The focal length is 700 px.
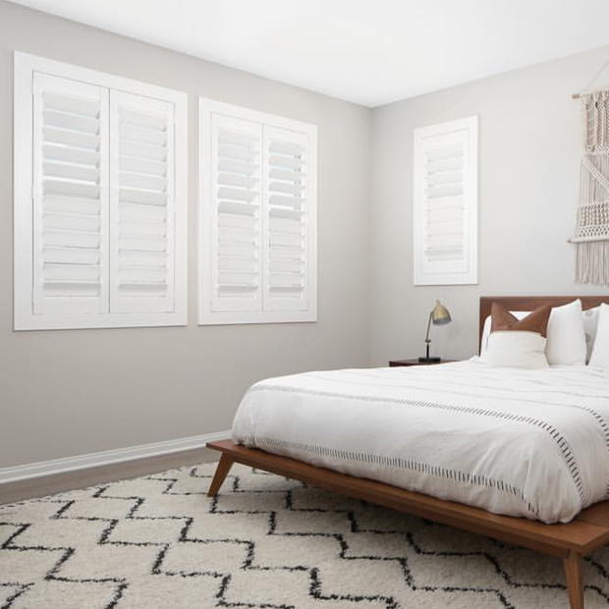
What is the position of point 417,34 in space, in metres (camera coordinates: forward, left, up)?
(4.09, -0.66, 1.57)

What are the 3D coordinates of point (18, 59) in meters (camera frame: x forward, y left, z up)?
(3.68, 1.50, 1.28)

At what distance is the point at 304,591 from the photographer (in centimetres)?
226

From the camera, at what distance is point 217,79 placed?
4598 mm

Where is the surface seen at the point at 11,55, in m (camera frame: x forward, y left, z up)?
(3.67, 1.53, 1.30)

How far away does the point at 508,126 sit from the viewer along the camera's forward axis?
15.5ft

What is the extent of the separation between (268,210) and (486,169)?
1532 millimetres

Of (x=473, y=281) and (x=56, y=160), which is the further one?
(x=473, y=281)

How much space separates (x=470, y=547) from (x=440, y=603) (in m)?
0.50

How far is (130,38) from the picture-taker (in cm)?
416

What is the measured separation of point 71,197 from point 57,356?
0.87m

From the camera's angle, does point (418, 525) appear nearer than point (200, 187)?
Yes

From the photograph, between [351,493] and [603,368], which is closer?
[351,493]

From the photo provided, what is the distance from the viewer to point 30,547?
2658 millimetres

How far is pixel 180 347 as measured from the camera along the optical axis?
441cm

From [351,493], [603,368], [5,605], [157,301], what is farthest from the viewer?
[157,301]

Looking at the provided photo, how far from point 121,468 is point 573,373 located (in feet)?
8.09

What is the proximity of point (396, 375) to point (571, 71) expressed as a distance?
7.95 feet

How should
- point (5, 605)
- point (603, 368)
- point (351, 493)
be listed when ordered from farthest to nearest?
point (603, 368)
point (351, 493)
point (5, 605)

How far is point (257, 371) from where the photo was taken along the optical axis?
191 inches

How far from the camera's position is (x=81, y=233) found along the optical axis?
3.92 metres

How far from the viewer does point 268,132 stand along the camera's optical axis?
4.86m

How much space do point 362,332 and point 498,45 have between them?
2.33 m
